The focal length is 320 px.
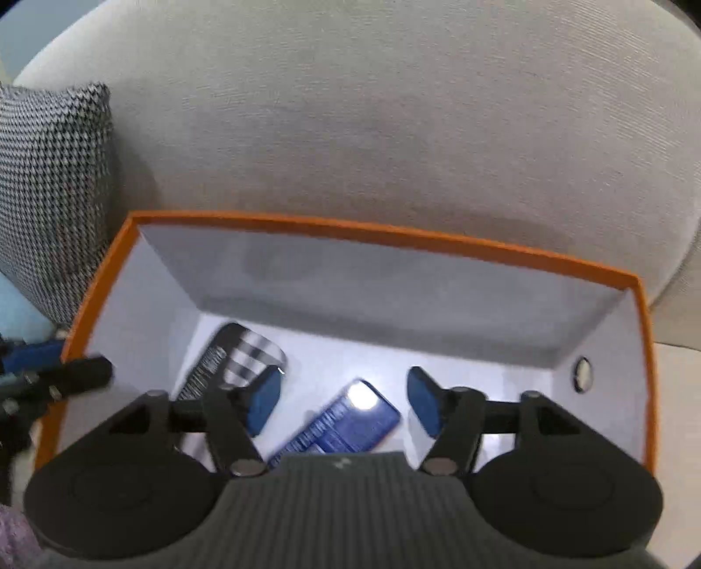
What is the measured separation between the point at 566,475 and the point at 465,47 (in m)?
0.173

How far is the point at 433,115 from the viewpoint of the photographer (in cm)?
14.5

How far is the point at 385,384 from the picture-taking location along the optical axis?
0.218m

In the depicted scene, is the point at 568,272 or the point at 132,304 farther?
the point at 132,304

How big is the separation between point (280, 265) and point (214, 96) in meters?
0.113

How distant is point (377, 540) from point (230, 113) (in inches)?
8.14

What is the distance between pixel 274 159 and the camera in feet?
0.605

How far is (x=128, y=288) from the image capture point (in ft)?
0.556

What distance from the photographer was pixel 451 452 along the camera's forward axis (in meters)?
0.060

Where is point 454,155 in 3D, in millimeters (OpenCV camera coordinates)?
(58, -73, 157)

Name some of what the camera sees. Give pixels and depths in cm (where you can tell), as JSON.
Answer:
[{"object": "orange box", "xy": [385, 232], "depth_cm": 14.0}, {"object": "blue pack", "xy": [350, 420]}]

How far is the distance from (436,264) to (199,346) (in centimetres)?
19.2

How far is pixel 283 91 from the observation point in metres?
0.153

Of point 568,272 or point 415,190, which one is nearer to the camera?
point 568,272

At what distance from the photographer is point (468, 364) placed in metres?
0.216

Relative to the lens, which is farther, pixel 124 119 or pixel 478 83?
pixel 124 119

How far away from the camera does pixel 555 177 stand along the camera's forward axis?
14.6cm

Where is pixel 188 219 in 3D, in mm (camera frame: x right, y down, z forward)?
(-85, -40, 159)
